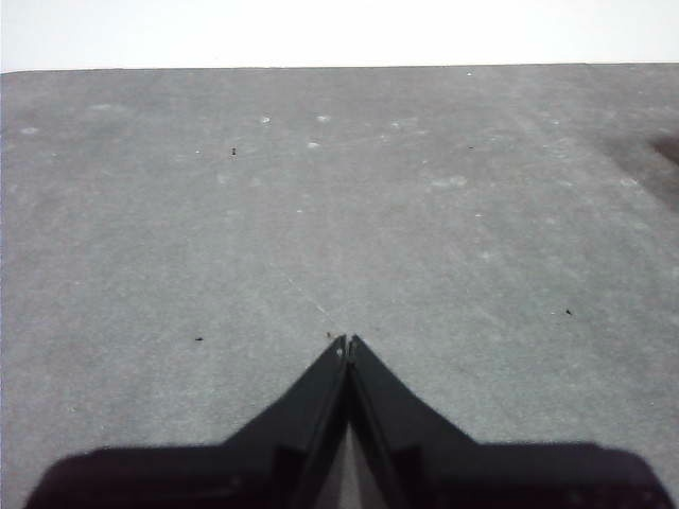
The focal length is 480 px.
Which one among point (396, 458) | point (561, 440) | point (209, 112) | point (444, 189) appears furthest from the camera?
point (209, 112)

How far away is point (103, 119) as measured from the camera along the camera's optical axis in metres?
0.52

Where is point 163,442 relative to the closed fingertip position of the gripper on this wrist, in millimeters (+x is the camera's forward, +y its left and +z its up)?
(86, 83, -58)

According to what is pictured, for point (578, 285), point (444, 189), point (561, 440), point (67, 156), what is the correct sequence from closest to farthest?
point (561, 440) → point (578, 285) → point (444, 189) → point (67, 156)

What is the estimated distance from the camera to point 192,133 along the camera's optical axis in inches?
19.60

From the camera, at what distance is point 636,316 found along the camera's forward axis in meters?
0.29

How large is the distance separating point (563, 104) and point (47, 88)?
63.4 cm

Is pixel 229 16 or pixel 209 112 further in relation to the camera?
pixel 229 16

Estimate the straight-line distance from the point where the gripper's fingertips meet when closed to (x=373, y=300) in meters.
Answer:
0.17

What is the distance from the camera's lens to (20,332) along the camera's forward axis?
27.1cm

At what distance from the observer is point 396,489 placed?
2.79 inches

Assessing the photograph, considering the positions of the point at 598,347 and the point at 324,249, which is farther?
the point at 324,249

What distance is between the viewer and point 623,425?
0.760 feet

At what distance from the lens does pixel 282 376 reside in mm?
250

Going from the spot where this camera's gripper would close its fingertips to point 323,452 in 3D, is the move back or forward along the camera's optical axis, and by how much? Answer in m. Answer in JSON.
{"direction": "back", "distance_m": 0.044}

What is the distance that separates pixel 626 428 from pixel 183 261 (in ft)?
0.90

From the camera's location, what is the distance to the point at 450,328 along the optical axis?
281 mm

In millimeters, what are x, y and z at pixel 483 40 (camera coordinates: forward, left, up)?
(706, -198, 313)

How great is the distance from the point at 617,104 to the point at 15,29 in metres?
0.77

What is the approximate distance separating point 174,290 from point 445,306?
16.8cm

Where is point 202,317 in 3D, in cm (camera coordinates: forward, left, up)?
(28.3, 8.5, -3.7)

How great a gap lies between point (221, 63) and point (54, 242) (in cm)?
42.8

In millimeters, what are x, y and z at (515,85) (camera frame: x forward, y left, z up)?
(650, -225, 228)

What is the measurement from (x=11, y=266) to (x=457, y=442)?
1.111 feet

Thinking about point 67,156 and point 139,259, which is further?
point 67,156

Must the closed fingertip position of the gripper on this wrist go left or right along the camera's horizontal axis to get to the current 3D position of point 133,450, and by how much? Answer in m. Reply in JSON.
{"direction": "left", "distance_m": 0.025}

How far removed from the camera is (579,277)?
0.32 metres
